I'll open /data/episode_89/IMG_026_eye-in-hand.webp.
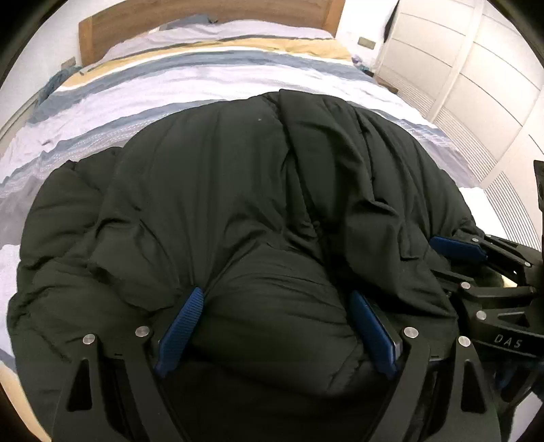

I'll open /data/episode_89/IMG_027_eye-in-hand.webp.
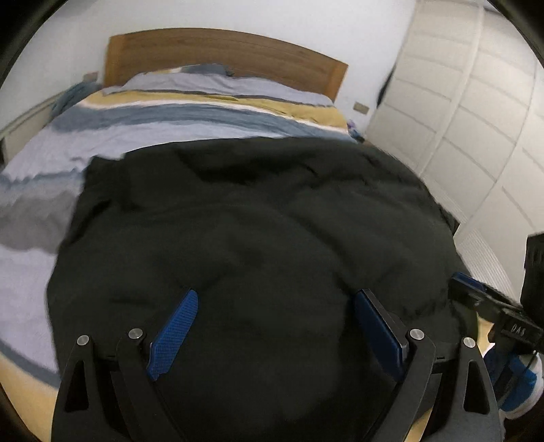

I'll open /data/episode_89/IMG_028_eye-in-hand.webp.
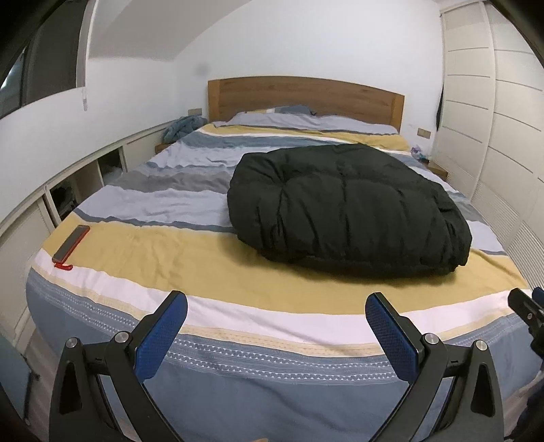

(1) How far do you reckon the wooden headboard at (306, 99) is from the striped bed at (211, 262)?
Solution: Approx. 70.6 inches.
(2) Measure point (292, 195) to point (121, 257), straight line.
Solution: Approx. 16.9 inches.
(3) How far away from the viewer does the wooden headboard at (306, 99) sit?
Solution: Approx. 62.9 inches.
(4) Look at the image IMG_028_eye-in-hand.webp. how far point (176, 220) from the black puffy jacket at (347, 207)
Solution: Approx. 17.1 inches.
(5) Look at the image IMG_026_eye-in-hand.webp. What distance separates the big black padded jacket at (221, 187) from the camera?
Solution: Approx. 4.5 inches.
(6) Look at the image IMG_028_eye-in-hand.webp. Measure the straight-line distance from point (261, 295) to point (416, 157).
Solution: Approx. 78.7 inches.
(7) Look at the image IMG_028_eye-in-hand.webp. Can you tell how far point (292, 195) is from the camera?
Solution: Approx. 13.1 inches.
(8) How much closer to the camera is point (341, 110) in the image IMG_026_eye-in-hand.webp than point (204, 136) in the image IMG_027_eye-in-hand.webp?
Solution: 17.2 inches.
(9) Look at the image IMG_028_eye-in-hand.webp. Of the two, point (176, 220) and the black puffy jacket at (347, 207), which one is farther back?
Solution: Point (176, 220).
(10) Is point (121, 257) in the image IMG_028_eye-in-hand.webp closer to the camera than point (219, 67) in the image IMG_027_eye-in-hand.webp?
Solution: Yes.
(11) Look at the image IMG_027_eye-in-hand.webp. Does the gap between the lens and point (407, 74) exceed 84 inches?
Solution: No.
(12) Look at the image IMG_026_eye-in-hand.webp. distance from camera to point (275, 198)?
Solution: Approx. 5.1 inches.
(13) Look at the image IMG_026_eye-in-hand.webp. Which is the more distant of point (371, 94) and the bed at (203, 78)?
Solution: Point (371, 94).
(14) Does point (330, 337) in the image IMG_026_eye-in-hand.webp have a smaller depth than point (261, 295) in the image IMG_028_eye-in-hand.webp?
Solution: Yes.
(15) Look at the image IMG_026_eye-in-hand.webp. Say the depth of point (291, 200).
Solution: Approx. 5.2 inches.
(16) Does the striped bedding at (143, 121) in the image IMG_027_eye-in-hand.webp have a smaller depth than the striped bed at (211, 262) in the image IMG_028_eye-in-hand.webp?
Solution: No.
